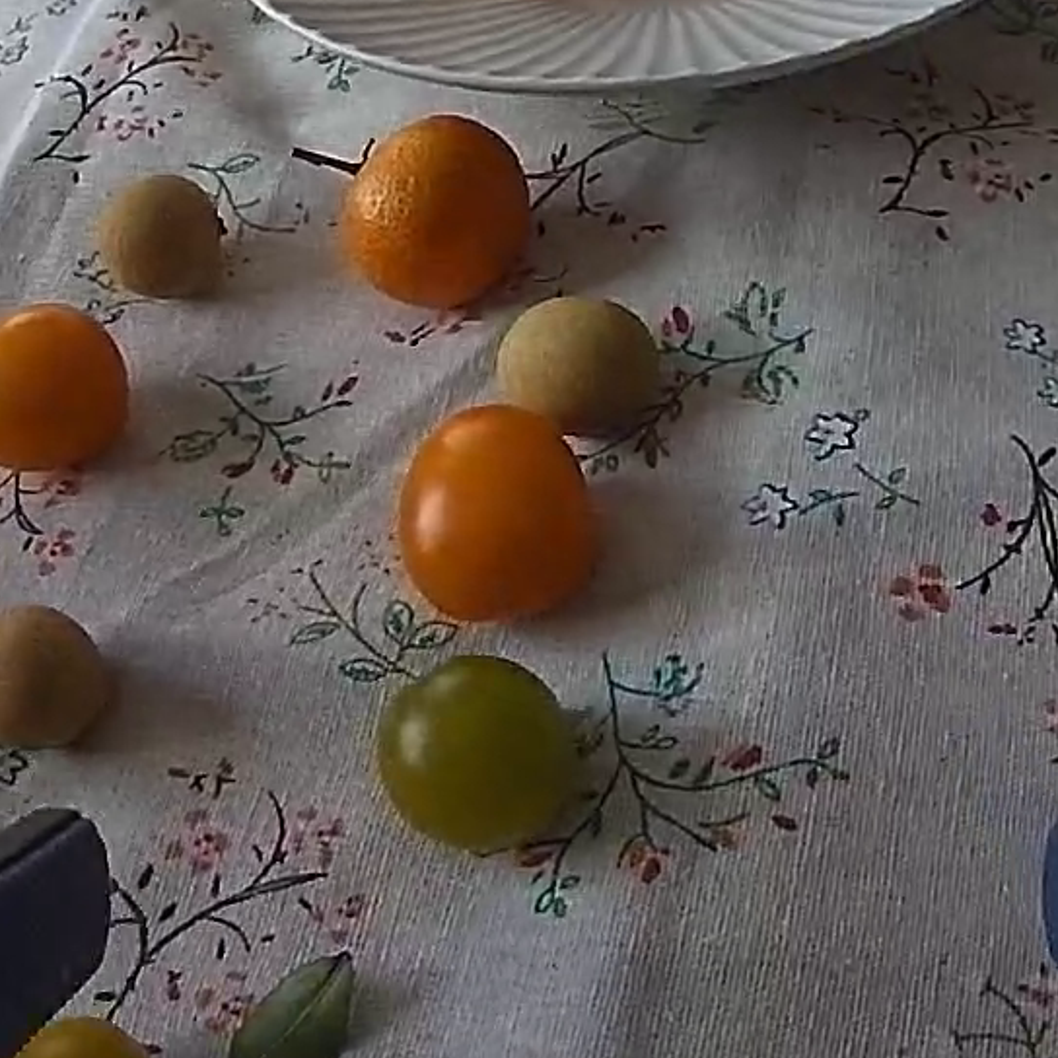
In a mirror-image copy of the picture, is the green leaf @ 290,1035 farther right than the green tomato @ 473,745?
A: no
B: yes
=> B: yes
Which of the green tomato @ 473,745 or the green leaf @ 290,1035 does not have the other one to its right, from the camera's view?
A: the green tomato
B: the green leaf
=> A: the green tomato
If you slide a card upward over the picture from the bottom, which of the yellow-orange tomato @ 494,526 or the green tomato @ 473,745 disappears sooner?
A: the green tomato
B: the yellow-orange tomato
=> A: the green tomato
